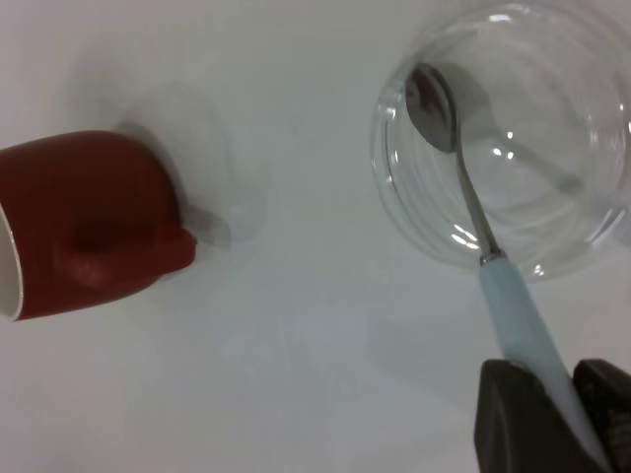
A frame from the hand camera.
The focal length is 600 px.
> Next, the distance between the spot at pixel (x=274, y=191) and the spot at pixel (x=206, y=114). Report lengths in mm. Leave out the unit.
55
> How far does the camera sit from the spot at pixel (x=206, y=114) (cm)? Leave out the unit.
29.5
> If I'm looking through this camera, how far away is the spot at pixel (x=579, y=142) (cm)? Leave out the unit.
18.0
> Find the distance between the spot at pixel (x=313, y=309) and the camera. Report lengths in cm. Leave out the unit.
28.0
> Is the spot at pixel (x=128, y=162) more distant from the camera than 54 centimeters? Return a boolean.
false
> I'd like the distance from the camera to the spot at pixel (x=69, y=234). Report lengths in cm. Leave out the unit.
27.9
